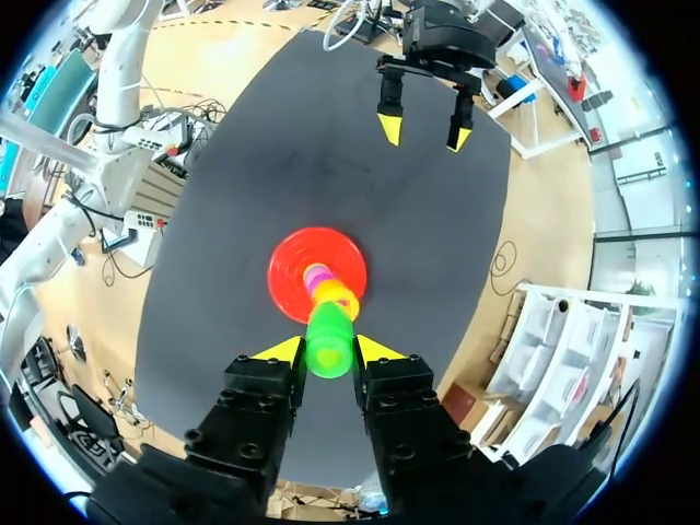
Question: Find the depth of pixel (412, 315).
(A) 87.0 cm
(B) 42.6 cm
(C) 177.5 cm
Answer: (B)

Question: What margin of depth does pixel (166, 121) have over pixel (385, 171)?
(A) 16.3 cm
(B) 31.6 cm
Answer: (B)

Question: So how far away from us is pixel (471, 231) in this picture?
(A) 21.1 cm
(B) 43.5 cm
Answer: (B)

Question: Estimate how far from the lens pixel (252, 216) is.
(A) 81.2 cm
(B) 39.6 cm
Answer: (B)

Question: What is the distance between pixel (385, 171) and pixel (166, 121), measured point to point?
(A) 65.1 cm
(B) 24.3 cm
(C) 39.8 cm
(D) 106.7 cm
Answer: (D)

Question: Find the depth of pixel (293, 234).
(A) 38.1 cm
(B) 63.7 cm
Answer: (A)

